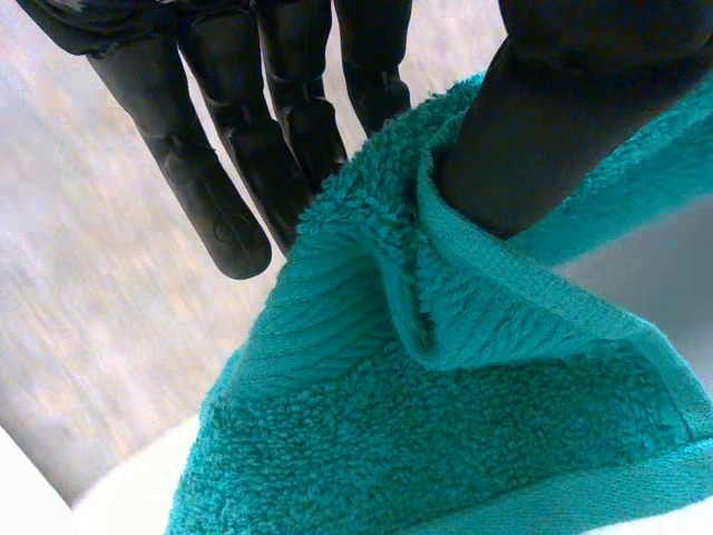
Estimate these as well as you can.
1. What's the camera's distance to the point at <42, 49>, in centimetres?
About 53.4 centimetres
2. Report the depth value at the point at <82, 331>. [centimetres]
About 56.8 centimetres
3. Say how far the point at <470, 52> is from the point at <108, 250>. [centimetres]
About 60.8 centimetres
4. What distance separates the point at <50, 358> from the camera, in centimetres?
About 56.0 centimetres
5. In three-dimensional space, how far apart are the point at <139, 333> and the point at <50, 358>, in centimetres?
About 11.0 centimetres
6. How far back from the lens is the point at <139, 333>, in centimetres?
About 58.7 centimetres
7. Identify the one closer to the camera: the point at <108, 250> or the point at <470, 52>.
The point at <108, 250>
